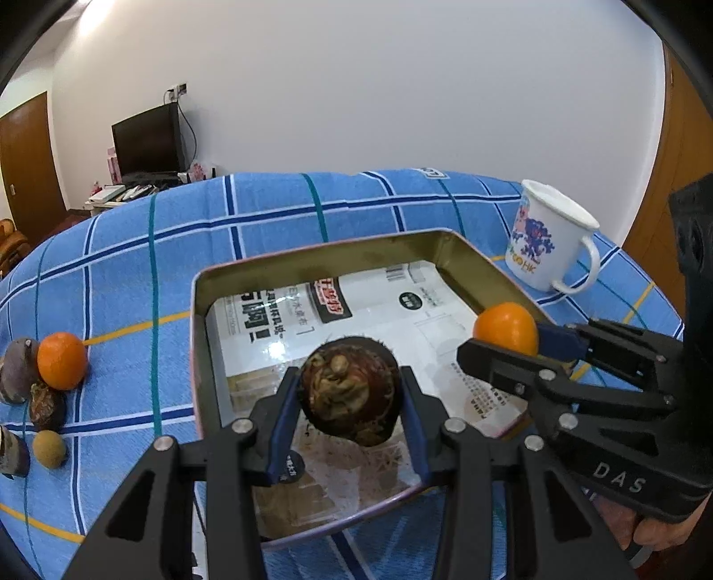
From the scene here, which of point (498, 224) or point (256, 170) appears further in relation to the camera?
point (256, 170)

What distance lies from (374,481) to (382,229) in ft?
0.693

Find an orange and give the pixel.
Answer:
(61,360)

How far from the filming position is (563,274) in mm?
226

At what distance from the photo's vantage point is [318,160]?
3.813ft

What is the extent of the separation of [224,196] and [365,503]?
25.3 centimetres

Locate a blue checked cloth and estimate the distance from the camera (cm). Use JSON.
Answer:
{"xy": [276, 214], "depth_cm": 22.7}

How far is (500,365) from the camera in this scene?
0.102 metres

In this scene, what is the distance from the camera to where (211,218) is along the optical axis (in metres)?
0.210

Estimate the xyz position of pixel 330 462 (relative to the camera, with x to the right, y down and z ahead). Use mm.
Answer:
(-9, 79, 122)

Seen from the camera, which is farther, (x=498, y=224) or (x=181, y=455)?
(x=498, y=224)

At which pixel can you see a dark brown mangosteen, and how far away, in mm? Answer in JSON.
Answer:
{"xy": [350, 395], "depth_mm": 94}

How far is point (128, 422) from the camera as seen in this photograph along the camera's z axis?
116 mm

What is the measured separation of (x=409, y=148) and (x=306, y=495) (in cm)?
121.7

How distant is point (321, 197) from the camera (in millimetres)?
239

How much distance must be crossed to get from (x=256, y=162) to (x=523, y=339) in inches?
57.99

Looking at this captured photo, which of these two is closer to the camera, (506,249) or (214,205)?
(214,205)

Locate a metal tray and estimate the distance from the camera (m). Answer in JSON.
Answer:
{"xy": [312, 254], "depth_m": 0.184}

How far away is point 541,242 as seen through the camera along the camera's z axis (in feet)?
0.708

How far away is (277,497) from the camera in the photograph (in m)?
0.104

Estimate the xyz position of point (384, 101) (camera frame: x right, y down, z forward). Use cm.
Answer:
(15.0, -85.1, 89.8)
